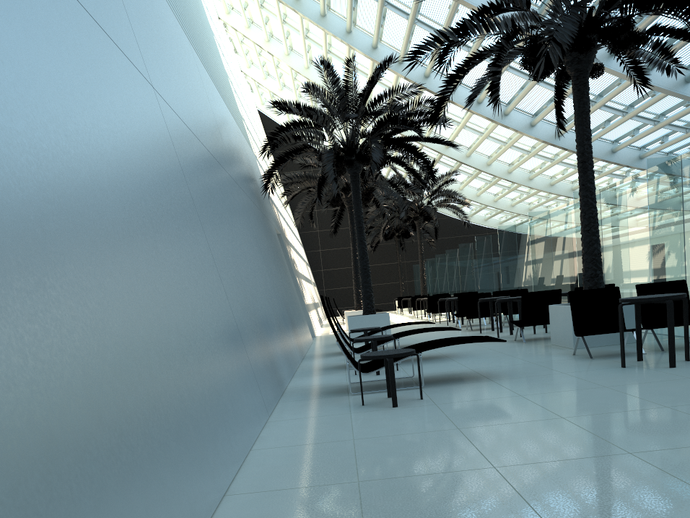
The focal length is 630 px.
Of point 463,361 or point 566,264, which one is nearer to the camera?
point 463,361

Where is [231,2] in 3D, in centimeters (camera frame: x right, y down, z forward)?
(-461, -1021, 2788)

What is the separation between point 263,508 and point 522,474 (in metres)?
1.47

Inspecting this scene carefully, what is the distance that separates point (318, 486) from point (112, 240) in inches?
70.1

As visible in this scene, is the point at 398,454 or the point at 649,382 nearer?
the point at 398,454

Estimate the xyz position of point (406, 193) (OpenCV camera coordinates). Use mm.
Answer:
(2686, -2753, 28271)

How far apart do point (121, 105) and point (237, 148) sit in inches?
366

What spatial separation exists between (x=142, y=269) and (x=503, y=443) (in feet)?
8.45

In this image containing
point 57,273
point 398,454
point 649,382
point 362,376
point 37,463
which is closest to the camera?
point 37,463

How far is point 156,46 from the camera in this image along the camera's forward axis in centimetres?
745

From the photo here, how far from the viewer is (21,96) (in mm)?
2864

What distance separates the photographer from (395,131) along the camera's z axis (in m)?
15.5

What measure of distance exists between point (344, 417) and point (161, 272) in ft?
7.86

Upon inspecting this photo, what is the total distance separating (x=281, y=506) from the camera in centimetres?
327

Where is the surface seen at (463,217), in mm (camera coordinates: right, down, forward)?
(5325, -1834, 29116)

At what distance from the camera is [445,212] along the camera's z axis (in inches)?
1574

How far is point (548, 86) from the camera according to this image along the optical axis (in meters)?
18.9

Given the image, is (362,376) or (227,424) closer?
(227,424)

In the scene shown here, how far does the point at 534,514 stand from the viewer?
2.78 meters

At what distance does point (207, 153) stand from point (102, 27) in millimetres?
3595

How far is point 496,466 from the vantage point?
143 inches

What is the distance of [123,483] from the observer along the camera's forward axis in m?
2.32

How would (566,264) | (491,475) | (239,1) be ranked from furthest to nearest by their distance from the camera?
1. (239,1)
2. (566,264)
3. (491,475)
